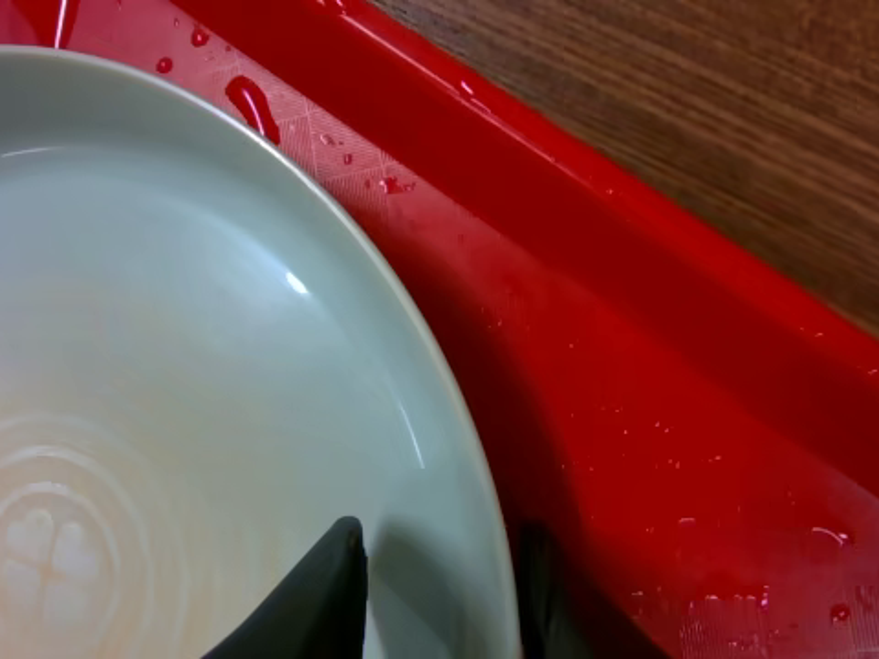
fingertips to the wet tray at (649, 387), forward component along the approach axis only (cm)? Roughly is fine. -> Roughly 1 cm ahead of the tips.
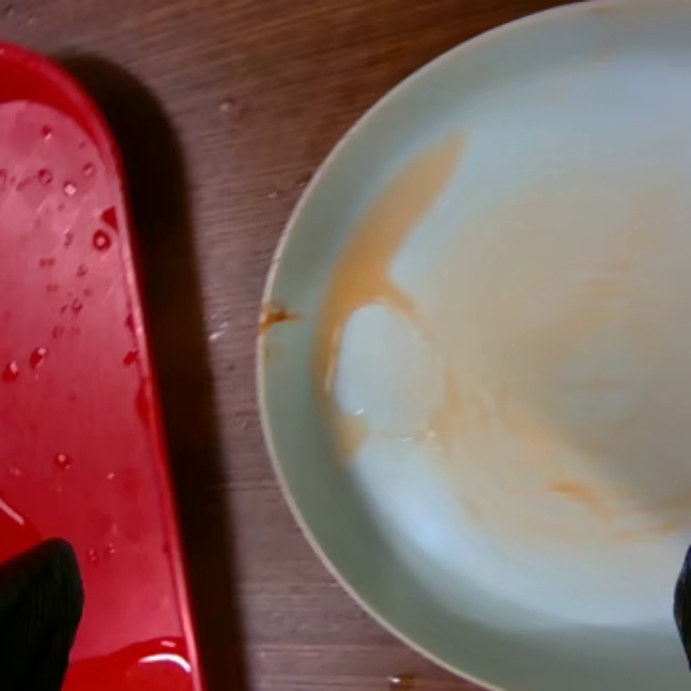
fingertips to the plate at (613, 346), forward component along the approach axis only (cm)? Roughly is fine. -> Roughly 9 cm ahead of the tips.
